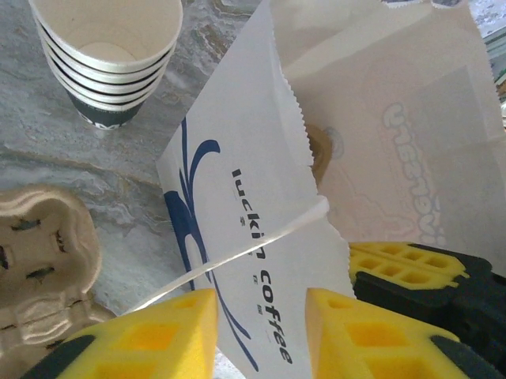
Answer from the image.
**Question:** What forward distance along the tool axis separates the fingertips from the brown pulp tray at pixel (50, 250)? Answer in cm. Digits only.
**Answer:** 16.5

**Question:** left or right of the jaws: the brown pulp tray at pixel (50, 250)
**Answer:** left

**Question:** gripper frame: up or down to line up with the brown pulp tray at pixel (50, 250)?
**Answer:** down

